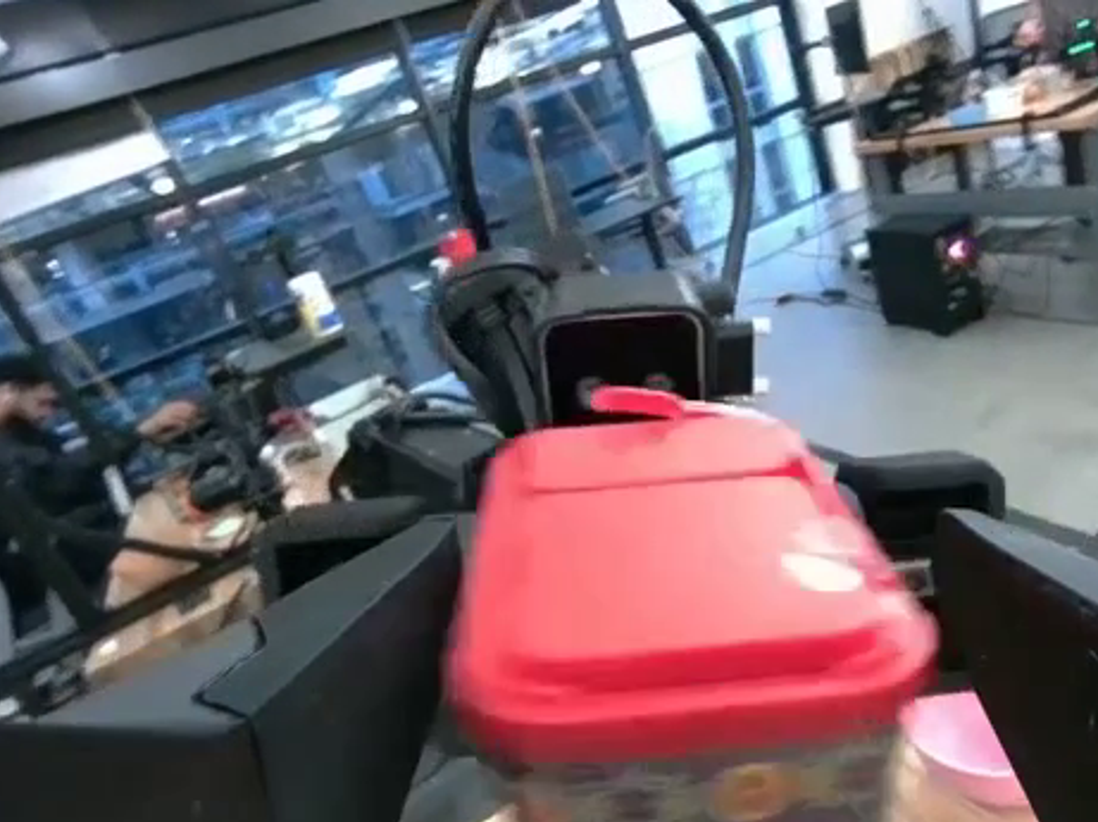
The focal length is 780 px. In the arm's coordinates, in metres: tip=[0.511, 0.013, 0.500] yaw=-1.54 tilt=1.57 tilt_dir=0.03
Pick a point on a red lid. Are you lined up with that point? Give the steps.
Red lid: at (691, 623)
Spot straight below the gripper: (718, 559)
Error right in the picture ≈ -0.001 m
Error up in the picture ≈ -0.034 m
Picture right, in the arm's axes = (cos(yaw), sin(yaw)) = (cos(-1.54), sin(-1.54)) = (0.031, -1.000)
Picture up, in the arm's axes = (-sin(yaw), cos(yaw)) = (1.000, 0.031)
Move = error right × picture right + error up × picture up = -0.001 × (0.031, -1.000) + (-0.034) × (1.000, 0.031) = (-0.034, 0.000) m
New position = tip + move = (0.511, 0.013) + (-0.034, 0.000) = (0.477, 0.013) m
Distance to move = √((-0.034)² + 0.000²) = 0.034 m
Lined up (within 0.02 m)? 0.034 ≥ 0.02, so no
